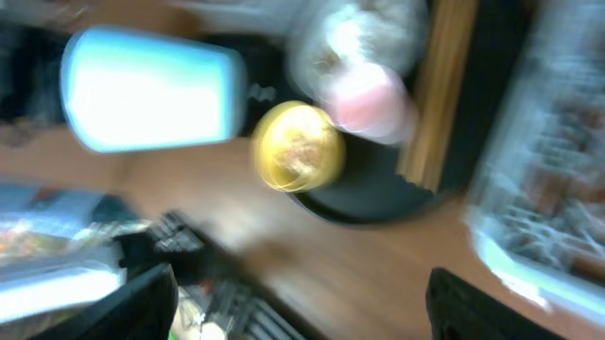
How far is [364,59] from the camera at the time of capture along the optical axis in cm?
41.9

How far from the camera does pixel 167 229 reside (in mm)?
629

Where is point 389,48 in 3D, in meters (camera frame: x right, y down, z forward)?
(0.116, -0.155, 0.394)

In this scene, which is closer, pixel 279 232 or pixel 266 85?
pixel 279 232

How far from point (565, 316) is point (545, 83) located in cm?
19.3

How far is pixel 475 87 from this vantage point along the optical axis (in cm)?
32.9

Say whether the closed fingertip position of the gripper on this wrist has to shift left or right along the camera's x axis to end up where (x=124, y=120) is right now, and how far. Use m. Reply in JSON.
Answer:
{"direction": "left", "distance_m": 0.096}

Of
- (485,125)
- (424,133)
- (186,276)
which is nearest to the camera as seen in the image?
(485,125)

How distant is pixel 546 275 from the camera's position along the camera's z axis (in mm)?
244

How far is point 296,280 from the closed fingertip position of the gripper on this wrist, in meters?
0.360

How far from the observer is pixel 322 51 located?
47.5 cm

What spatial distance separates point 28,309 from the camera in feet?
1.178

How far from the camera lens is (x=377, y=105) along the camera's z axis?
1.023 ft

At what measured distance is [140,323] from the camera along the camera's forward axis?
7.6 cm

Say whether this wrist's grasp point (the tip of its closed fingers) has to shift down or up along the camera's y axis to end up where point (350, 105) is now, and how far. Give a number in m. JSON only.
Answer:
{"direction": "up", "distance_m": 0.105}

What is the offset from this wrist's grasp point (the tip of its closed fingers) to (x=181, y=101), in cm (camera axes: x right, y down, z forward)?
(-6.7, -7.3, 7.8)

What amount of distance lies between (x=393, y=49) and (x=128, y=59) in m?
0.321

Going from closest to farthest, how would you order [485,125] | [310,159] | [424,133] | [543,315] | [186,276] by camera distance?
1. [543,315]
2. [485,125]
3. [424,133]
4. [310,159]
5. [186,276]

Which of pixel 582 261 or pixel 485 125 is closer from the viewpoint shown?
pixel 582 261

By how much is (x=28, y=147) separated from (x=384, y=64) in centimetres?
94.4

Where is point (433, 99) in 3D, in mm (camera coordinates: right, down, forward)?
(154, -80, 352)

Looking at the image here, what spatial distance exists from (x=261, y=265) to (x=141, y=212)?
0.447 m

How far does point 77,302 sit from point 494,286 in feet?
1.605

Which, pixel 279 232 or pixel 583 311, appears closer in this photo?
pixel 583 311

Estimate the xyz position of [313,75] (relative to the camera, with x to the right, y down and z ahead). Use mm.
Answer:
(21, -145, 474)

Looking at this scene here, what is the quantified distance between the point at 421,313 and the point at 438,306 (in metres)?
0.278

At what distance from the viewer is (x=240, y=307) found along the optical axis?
459mm
